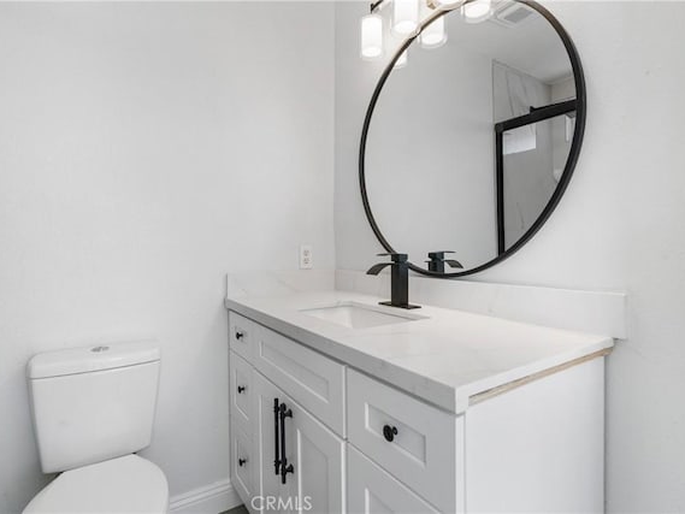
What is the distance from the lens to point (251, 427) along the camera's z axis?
4.57 feet

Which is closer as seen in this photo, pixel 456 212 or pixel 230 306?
pixel 456 212

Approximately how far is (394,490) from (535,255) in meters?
0.72

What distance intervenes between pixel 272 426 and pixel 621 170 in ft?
3.90

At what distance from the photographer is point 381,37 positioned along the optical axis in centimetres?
150

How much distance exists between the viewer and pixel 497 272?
118cm

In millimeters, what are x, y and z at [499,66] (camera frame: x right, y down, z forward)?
(473, -576, 1176)

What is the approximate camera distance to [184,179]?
1492mm

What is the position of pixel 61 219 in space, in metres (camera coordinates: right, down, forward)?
(-0.95, -0.13, 1.28)

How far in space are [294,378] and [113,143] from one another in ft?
3.46

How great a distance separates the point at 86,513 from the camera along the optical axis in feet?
3.13

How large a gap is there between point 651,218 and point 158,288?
4.98ft

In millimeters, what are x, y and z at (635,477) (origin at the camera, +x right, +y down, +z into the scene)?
(673, 507, 902)

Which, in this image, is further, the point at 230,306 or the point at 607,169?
the point at 230,306

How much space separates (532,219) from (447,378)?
2.07 feet

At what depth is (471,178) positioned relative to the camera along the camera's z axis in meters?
1.24

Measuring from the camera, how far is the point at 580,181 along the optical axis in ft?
3.22

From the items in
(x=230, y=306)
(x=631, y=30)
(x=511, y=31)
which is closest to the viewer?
(x=631, y=30)

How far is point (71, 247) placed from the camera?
1295 mm

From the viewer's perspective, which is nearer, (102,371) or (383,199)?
(102,371)

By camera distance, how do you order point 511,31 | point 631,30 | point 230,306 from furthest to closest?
point 230,306
point 511,31
point 631,30

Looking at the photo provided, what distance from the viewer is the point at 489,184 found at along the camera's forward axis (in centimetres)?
119

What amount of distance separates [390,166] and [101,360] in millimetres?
1253
